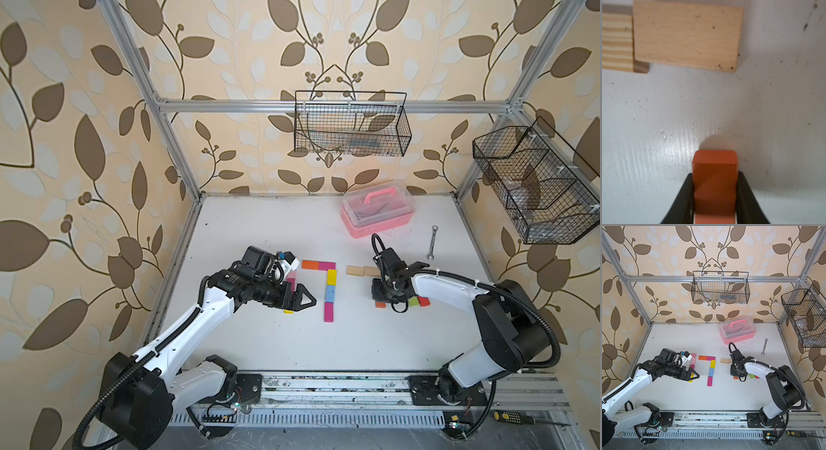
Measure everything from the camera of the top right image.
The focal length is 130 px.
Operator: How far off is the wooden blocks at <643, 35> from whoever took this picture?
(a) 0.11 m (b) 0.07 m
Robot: b
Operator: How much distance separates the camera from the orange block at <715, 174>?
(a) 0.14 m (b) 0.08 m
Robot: b
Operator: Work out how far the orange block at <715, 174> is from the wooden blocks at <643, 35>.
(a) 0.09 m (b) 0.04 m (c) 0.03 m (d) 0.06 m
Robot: a
